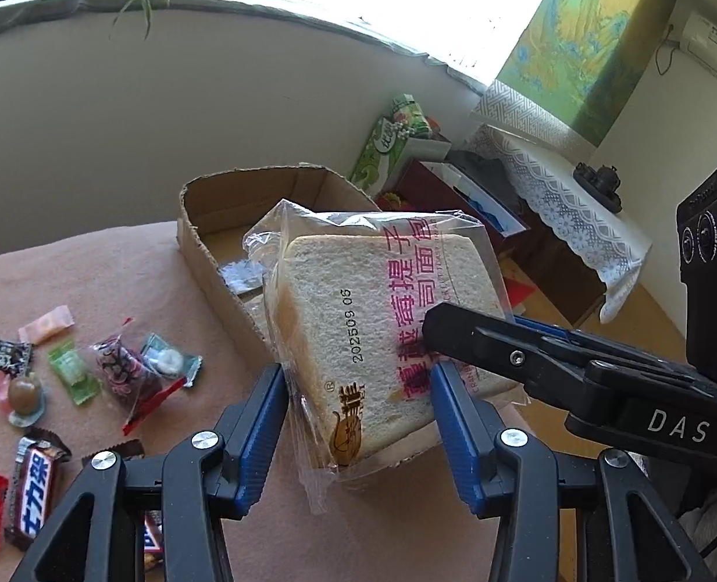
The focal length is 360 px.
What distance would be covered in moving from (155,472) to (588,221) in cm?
110.9

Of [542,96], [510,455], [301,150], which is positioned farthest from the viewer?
[542,96]

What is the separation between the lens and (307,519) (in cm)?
18.2

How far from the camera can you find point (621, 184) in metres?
1.677

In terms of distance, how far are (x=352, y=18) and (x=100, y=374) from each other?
5.465 ft

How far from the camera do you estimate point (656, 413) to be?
62 mm

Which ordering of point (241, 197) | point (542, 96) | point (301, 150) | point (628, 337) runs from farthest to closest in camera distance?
point (628, 337), point (542, 96), point (301, 150), point (241, 197)

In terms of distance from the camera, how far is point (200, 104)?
560 millimetres

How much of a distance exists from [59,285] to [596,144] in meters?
2.401

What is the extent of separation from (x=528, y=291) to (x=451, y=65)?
63.7 centimetres

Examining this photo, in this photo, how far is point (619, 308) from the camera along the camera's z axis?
83.8 cm

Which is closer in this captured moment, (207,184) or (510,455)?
(510,455)

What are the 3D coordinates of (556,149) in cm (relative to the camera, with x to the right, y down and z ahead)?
(94.8, -67.3, 142.8)

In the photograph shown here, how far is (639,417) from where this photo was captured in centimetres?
6.4

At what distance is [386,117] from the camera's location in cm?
83.1

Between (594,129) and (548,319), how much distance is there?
53.02 inches

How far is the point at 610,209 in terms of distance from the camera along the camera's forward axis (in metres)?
1.011

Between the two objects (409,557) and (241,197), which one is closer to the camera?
(409,557)

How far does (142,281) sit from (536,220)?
1133 mm

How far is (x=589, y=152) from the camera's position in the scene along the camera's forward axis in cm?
169.6

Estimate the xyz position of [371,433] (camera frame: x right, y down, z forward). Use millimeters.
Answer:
(4, 42, 99)

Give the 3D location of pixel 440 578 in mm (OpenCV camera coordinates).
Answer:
(53, 191, 175)
